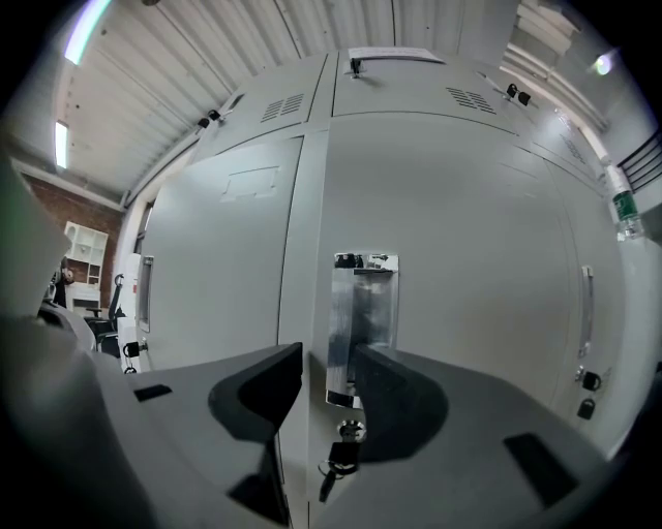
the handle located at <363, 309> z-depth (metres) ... 0.099
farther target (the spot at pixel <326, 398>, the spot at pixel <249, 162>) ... spot at pixel <249, 162>
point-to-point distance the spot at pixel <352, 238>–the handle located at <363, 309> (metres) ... 0.051
